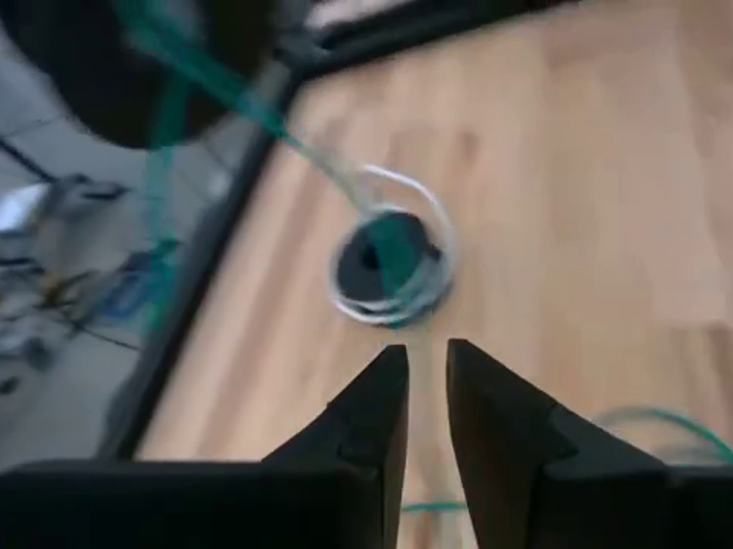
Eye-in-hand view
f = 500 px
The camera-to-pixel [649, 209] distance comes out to 27.4 centimeters.
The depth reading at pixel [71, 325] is 198.3 centimeters.
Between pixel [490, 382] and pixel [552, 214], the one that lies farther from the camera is pixel [552, 214].
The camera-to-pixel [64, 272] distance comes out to 226.6 centimeters.
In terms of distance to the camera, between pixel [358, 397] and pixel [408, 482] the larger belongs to pixel [408, 482].
